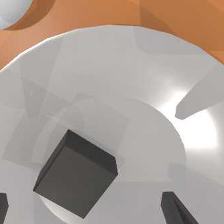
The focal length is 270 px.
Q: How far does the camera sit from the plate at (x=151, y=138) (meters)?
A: around 0.175 m
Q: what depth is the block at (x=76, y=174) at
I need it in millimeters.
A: around 152 mm
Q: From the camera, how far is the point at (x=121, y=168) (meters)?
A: around 0.180 m
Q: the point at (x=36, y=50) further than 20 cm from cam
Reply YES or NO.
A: NO
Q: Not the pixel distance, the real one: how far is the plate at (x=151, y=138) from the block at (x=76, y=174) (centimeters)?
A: around 5.3 cm
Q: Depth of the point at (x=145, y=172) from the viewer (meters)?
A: around 0.182 m
